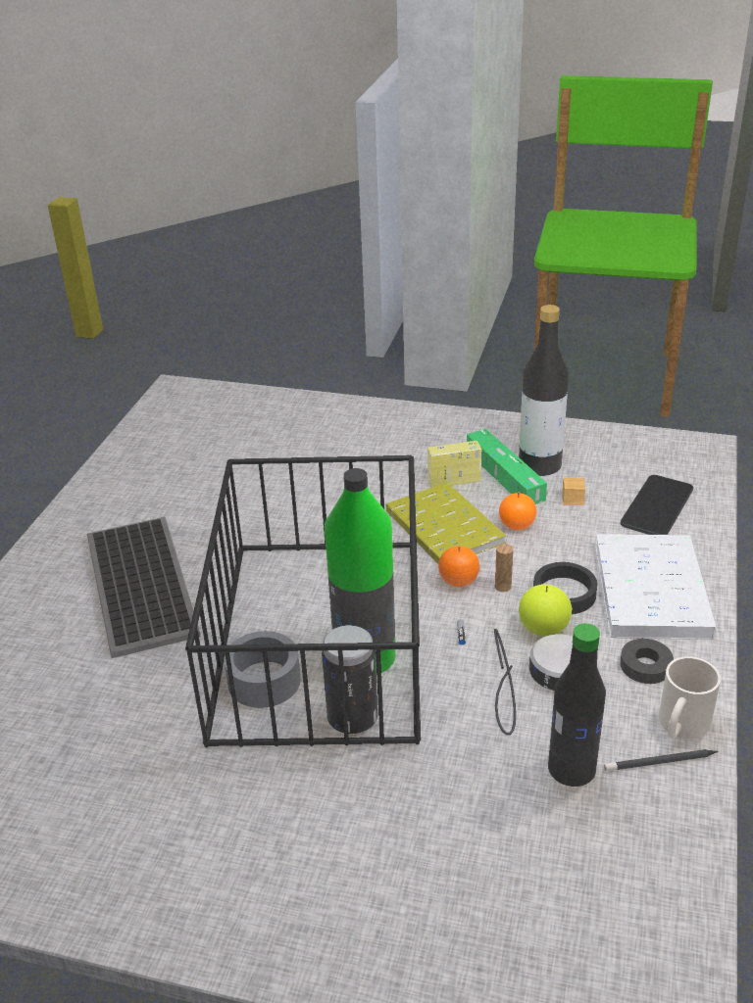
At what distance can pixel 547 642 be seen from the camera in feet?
4.938

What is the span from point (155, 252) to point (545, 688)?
3.304m

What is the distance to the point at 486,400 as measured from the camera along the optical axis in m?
3.303

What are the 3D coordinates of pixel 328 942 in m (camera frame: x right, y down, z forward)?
(-0.052, 0.481, 1.183)

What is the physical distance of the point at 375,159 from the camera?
316.0 centimetres

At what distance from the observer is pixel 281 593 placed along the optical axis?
1663 mm

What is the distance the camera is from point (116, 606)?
63.92 inches

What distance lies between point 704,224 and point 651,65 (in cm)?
159.0

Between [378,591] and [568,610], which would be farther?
[568,610]

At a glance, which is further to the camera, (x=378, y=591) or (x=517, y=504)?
(x=517, y=504)

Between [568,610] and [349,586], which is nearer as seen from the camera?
[349,586]

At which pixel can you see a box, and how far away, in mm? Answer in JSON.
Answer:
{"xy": [508, 467], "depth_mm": 1852}

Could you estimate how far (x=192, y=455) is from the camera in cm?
198.5

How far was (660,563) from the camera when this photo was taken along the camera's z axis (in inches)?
65.02

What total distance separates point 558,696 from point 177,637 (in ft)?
1.911

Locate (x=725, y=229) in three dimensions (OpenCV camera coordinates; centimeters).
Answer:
(114.6, -89.5, 356.8)

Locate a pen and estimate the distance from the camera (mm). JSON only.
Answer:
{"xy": [658, 759], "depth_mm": 1363}

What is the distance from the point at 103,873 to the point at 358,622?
0.442 meters

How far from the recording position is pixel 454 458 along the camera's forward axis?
184.9cm
